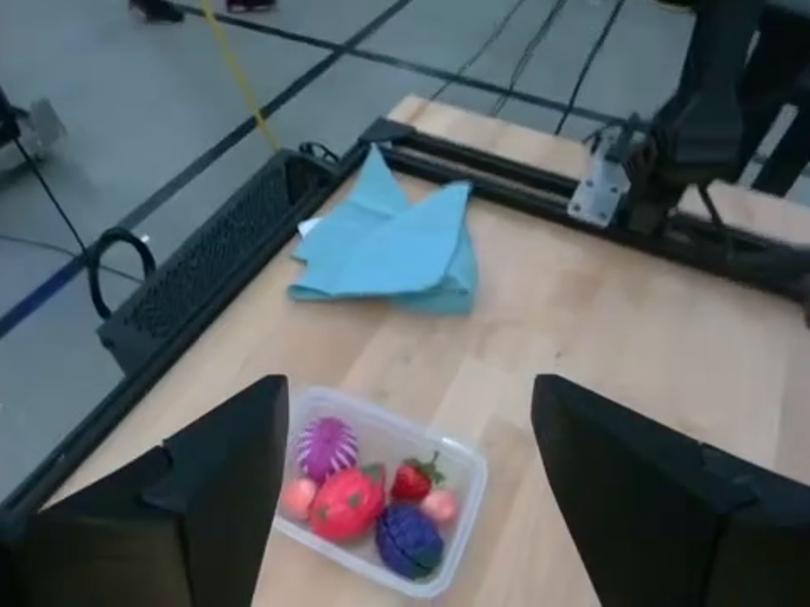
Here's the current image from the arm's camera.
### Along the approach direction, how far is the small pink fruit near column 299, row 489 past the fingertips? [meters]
0.269 m

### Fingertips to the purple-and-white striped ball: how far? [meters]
0.357 m

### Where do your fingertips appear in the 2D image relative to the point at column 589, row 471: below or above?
above

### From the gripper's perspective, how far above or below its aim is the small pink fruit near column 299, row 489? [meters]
0.234 m down

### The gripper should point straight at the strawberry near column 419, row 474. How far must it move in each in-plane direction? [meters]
0.033 m right / 0.226 m down

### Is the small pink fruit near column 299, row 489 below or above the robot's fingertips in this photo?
below

